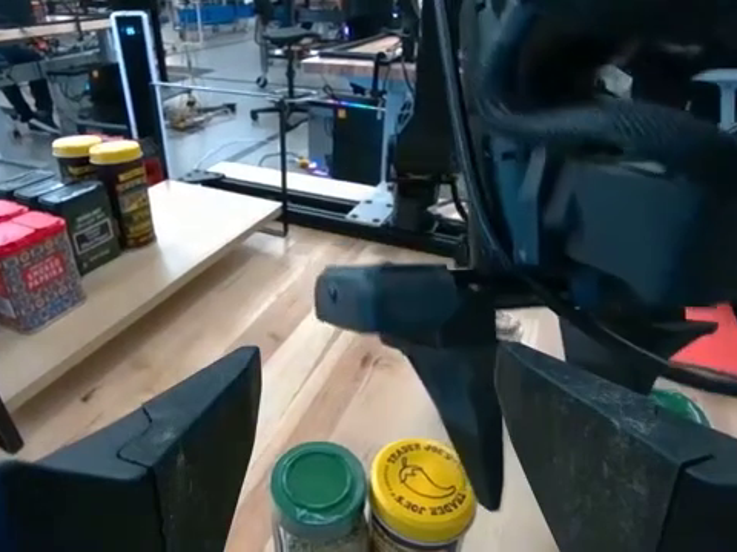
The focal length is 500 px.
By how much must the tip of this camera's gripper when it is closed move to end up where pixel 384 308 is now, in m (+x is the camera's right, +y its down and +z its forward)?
(0.004, -0.010, 0.044)

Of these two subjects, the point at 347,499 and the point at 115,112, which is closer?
the point at 347,499

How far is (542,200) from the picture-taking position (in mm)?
175

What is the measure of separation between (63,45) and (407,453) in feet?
13.813

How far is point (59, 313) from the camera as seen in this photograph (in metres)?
0.411

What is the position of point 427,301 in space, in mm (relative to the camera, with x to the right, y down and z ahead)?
(18, 8, 158)

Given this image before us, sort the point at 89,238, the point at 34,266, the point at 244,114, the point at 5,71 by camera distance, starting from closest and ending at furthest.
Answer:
the point at 34,266 → the point at 89,238 → the point at 5,71 → the point at 244,114

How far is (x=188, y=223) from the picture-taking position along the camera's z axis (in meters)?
0.583

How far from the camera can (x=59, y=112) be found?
328.0cm

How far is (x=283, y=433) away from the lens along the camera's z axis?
382 millimetres

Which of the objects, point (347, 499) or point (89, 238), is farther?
point (89, 238)

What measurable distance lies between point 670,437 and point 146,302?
45.2cm

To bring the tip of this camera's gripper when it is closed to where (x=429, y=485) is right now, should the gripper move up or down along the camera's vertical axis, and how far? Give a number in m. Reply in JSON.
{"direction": "down", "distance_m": 0.074}

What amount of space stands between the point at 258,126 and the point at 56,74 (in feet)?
4.716

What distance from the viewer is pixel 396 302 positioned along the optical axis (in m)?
0.154

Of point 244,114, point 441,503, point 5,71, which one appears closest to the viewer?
point 441,503

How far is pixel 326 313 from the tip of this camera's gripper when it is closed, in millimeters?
72

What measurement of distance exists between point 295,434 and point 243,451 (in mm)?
307

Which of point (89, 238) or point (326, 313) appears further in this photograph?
point (89, 238)

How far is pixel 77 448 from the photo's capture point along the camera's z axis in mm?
59

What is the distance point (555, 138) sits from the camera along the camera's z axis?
16.8 centimetres

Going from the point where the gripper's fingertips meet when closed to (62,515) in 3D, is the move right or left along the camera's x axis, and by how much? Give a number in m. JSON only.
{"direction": "left", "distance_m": 0.027}

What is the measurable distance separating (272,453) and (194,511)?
12.44 inches

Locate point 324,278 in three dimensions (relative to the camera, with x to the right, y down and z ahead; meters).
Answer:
(-0.016, 0.001, 0.177)

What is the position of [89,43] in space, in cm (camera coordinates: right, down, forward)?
(-200.7, -167.6, 340.4)

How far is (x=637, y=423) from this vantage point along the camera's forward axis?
7.0cm

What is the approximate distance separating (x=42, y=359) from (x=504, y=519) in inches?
14.22
